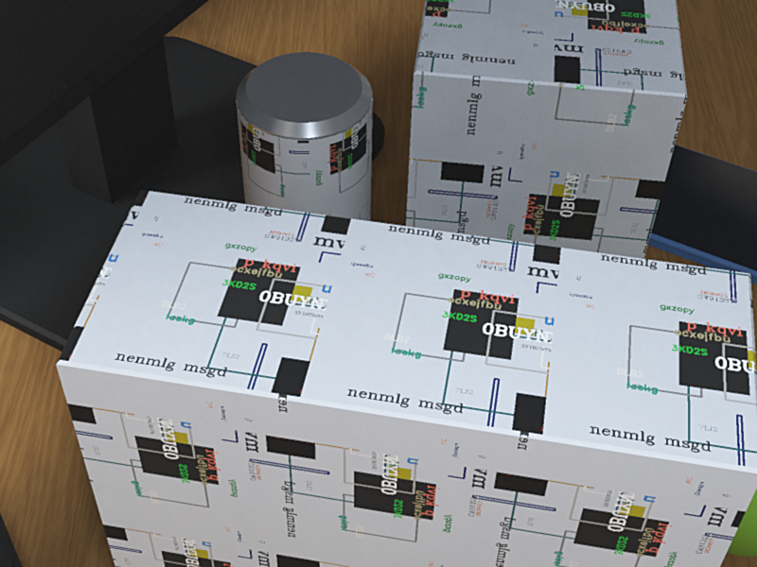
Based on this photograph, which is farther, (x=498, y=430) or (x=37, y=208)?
(x=37, y=208)

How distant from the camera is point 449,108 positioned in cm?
38.9

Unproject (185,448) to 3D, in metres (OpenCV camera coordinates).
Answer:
(-0.046, 0.039, 0.270)

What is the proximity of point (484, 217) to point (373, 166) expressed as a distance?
0.198 meters

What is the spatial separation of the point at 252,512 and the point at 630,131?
18.9 cm

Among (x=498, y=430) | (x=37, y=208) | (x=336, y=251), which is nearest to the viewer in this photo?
(x=498, y=430)

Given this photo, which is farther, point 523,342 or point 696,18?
point 696,18

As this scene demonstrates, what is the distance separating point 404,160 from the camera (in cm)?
61.8

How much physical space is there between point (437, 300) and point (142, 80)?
332 millimetres

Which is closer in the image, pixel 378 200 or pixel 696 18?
pixel 378 200

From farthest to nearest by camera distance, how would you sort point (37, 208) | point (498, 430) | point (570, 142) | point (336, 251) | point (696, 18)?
1. point (696, 18)
2. point (37, 208)
3. point (570, 142)
4. point (336, 251)
5. point (498, 430)

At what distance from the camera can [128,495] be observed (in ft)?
0.953

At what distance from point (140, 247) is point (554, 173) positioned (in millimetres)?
176

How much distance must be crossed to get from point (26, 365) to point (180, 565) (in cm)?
23.2

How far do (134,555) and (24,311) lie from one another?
9.46 inches

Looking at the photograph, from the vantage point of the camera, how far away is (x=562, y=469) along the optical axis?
0.818 feet

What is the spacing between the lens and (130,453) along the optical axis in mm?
276

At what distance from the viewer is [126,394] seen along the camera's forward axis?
0.847 feet

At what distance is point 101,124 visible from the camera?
0.541 meters

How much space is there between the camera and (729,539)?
0.257 m

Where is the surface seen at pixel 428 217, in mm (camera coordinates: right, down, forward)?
(19, -25, 427)

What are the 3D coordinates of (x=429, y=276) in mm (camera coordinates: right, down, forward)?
(12, -2, 274)

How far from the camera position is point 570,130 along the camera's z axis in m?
0.390
